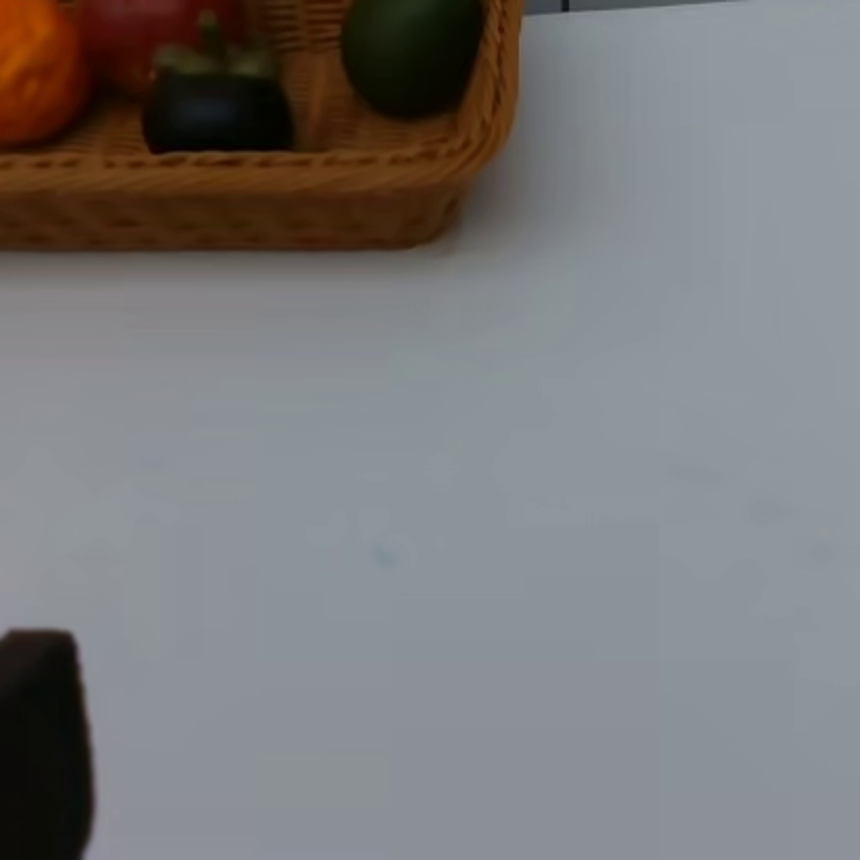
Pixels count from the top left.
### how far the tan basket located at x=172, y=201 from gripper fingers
about 436 millimeters

